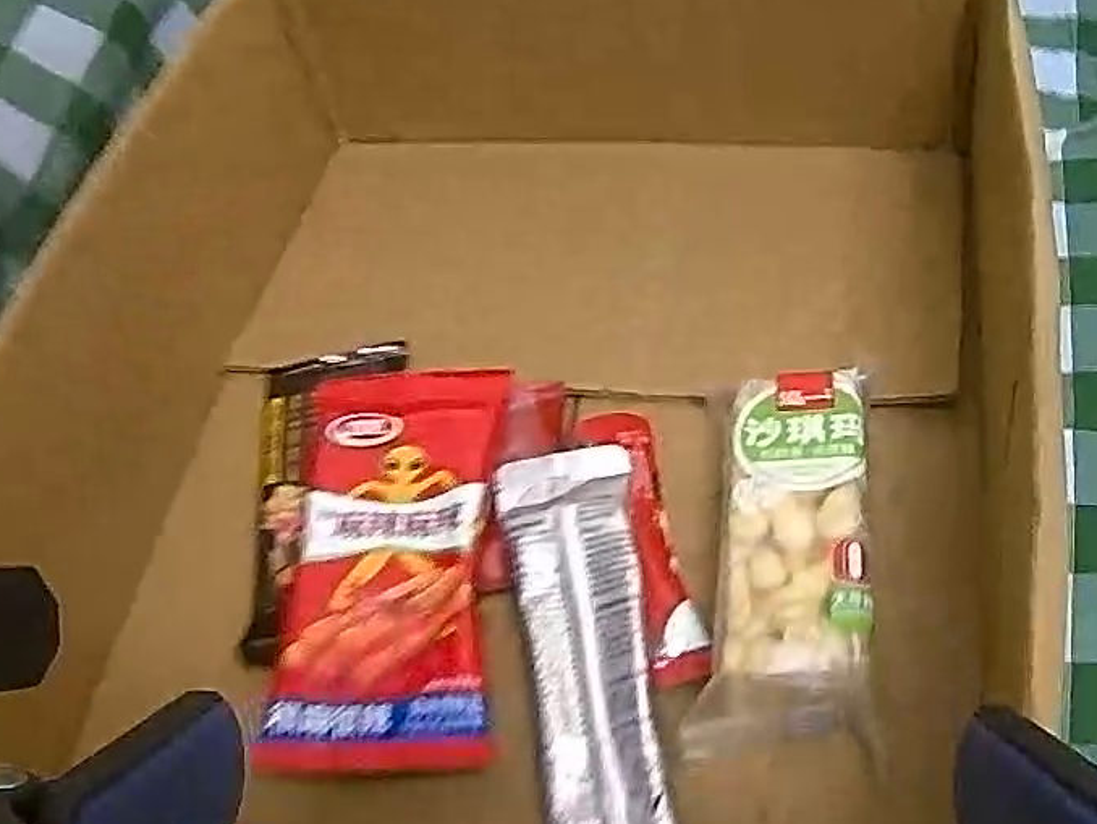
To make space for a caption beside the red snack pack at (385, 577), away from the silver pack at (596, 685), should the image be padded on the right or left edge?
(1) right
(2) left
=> 2
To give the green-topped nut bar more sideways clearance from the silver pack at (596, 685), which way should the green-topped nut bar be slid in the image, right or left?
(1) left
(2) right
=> 2
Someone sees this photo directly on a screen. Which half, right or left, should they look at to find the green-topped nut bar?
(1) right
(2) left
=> 1
